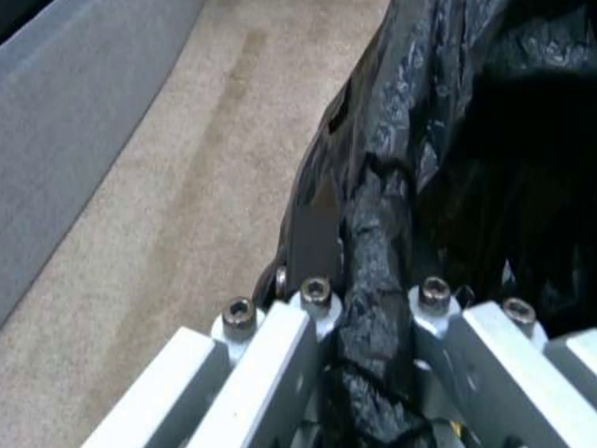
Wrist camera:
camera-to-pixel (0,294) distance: 464 mm.
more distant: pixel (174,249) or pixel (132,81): Pixel (132,81).
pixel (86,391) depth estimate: 435 mm.
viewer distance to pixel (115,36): 587 mm.
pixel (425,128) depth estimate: 123 mm.
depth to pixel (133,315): 483 mm.
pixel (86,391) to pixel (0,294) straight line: 143 mm.
